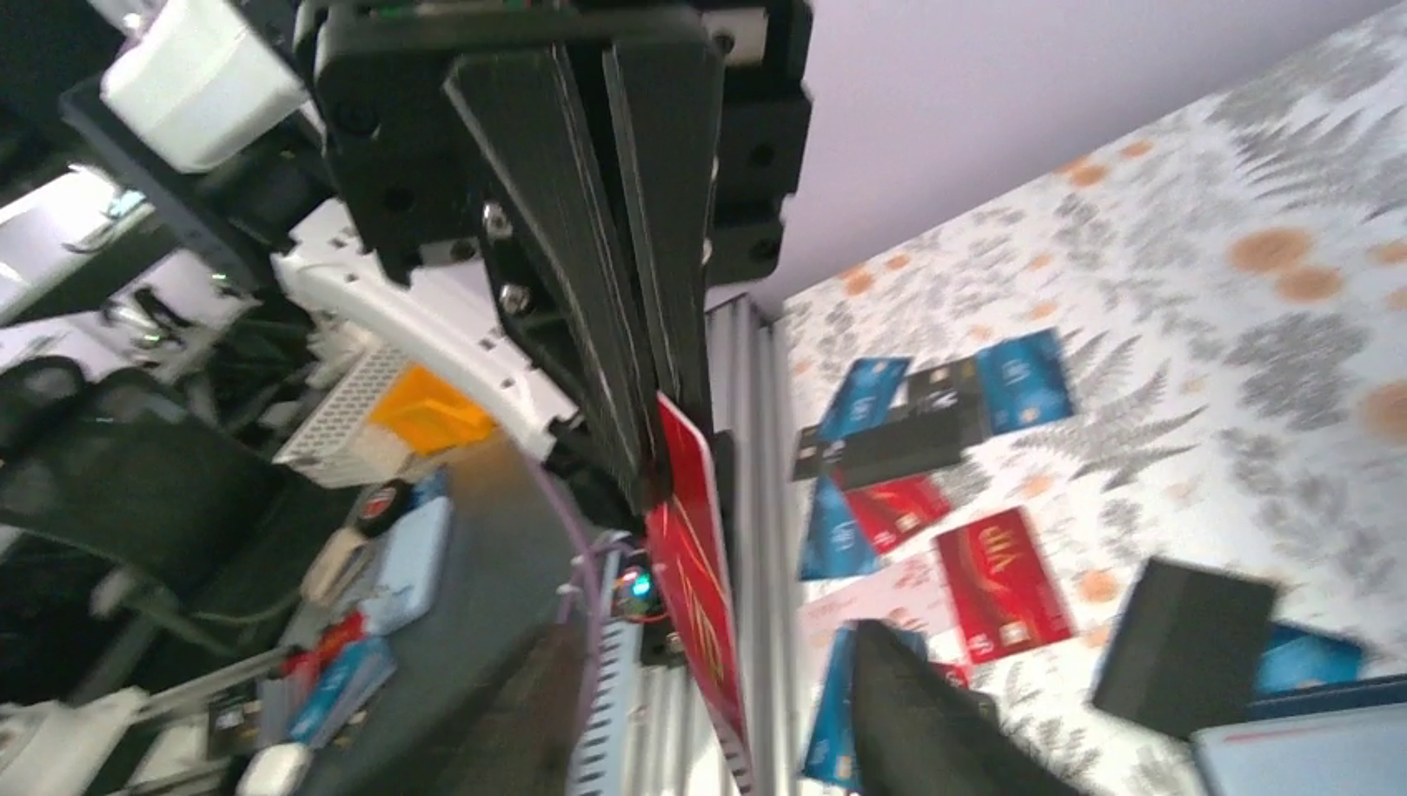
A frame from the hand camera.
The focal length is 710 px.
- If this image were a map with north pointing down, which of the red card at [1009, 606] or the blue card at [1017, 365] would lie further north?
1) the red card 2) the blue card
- 1
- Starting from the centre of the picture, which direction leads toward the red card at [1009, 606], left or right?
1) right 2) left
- 1
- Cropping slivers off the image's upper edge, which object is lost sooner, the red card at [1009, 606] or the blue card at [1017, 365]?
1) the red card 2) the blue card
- 2
